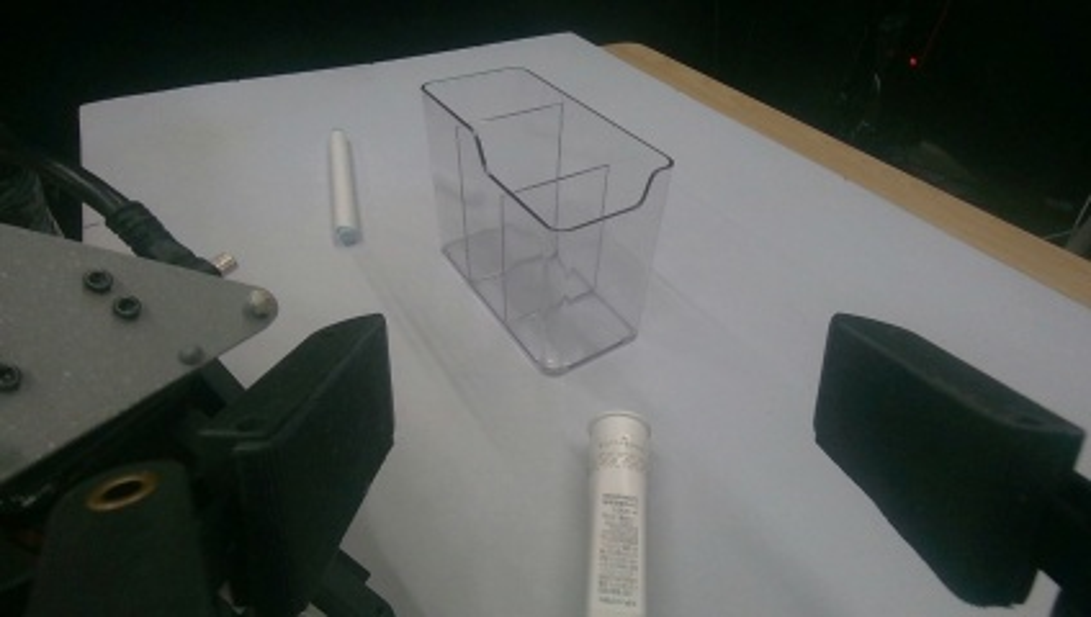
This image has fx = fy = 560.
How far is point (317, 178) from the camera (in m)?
0.407
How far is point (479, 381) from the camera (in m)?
0.272
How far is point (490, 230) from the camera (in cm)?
26.7
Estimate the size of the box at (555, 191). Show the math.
True size ≈ 15.0 cm
Edges: (541, 80), (577, 363)
Apparent size = sqrt((577 - 541)^2 + (363 - 80)^2) = 285 px
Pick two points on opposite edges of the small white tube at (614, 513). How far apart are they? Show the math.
True size ≈ 1.8 cm
Edges: (594, 513), (645, 514)
Apparent size = sqrt((645 - 594)^2 + (514 - 513)^2) = 51 px
